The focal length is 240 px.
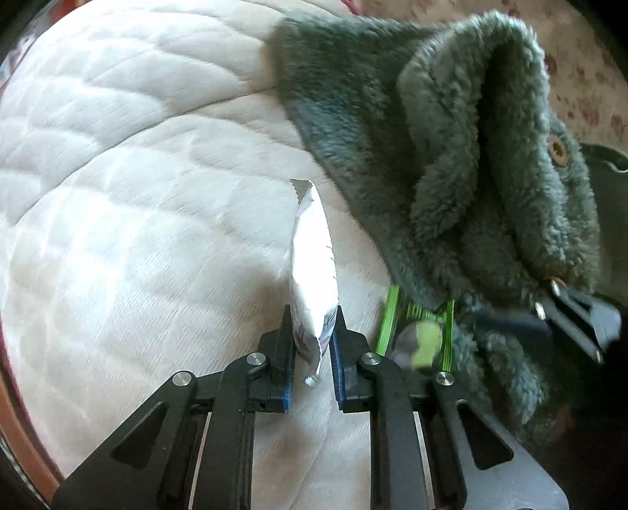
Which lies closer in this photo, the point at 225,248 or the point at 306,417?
the point at 306,417

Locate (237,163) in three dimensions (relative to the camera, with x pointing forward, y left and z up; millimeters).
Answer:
(152, 50, 64)

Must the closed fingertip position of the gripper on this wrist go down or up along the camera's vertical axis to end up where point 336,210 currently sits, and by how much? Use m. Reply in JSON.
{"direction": "up", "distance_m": 0.066}

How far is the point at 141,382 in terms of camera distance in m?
0.089

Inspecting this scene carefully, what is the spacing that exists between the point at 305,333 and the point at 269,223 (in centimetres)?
8.4

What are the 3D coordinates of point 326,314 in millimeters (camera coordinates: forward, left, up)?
(72, -5, -18)

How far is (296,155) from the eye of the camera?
0.170 meters

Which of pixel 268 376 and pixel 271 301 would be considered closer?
pixel 268 376

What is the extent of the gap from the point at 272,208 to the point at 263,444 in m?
0.136

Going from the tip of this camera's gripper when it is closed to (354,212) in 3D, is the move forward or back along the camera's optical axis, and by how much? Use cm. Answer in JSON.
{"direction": "forward", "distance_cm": 3.5}

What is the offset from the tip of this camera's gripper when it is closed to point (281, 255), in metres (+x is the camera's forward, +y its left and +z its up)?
(0.005, 0.016, 0.035)

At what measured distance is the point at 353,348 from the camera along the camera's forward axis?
0.085 m

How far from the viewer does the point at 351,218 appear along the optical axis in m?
0.161

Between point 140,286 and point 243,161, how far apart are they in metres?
0.105

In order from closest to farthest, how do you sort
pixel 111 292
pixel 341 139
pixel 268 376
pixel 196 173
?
pixel 268 376 < pixel 111 292 < pixel 196 173 < pixel 341 139

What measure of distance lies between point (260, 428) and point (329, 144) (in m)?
0.200

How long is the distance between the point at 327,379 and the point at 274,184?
0.123 metres

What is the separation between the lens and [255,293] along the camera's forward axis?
12.3 centimetres

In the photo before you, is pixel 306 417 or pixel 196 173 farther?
pixel 196 173

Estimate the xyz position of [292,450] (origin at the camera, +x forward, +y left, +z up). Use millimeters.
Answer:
(95, 10, -101)

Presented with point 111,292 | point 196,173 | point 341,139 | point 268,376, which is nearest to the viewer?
point 268,376

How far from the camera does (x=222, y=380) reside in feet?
0.212

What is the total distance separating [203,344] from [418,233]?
0.162 m

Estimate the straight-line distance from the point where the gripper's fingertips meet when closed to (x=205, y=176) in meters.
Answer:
0.111

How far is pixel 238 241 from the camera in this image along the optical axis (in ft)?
0.432

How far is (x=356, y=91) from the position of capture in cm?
18.9

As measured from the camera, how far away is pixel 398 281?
0.154 m
